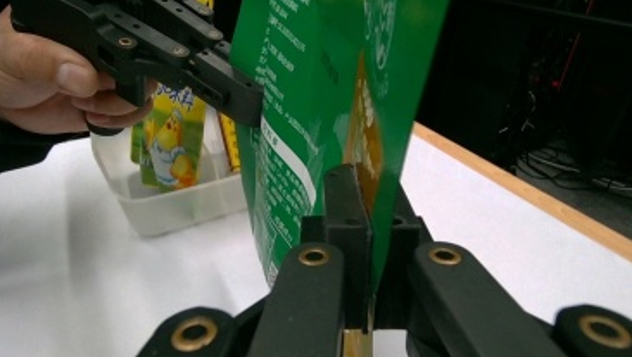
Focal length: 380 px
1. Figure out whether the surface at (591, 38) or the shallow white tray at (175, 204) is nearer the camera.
The shallow white tray at (175, 204).
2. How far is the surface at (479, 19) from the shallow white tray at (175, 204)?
140.6 cm.
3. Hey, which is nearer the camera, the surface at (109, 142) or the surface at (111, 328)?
The surface at (111, 328).
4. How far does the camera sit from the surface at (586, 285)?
31.5 cm.
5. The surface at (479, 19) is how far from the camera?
136.3 cm.
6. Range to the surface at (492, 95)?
149.7 cm.
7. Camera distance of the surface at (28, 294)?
29.8 cm.
